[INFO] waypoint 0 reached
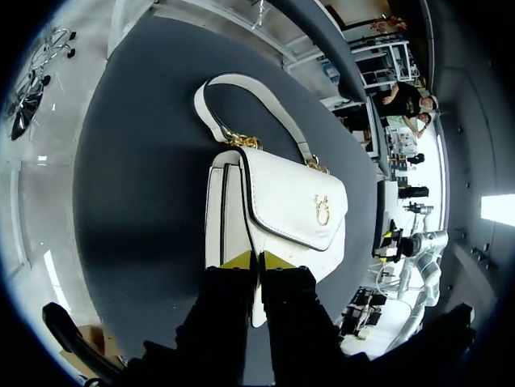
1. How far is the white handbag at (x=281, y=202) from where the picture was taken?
The white handbag at (x=281, y=202) sits about 126 mm away.
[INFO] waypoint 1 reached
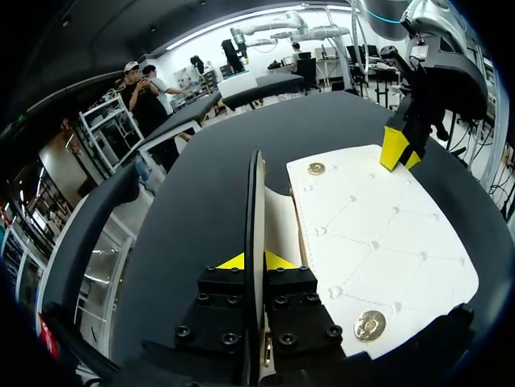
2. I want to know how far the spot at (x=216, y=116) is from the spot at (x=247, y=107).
I'd say 3389 mm.
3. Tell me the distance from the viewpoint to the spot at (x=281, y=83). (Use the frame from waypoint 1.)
Estimated at 1207 mm.
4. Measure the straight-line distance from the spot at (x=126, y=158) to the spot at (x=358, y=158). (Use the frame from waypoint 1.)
~3937 mm
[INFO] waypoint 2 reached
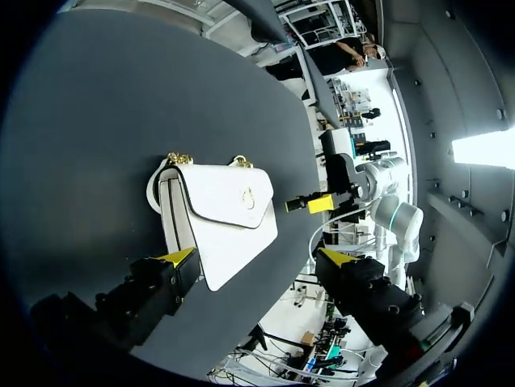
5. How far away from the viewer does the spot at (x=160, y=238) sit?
Roughly 191 mm.
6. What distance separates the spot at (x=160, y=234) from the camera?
Roughly 192 mm from the viewpoint.
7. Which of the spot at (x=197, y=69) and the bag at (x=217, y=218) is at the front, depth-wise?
I'd say the bag at (x=217, y=218).
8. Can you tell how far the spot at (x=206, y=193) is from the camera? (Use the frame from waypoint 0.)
Close to 145 mm.
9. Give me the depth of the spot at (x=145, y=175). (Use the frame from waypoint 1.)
2827 mm or so.
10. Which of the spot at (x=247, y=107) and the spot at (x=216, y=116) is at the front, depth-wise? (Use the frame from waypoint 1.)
That's the spot at (x=247, y=107).
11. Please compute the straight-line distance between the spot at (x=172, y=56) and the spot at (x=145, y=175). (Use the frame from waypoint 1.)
Straight line: 4231 mm.
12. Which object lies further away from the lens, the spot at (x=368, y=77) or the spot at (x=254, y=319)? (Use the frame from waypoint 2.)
The spot at (x=368, y=77) is deeper.
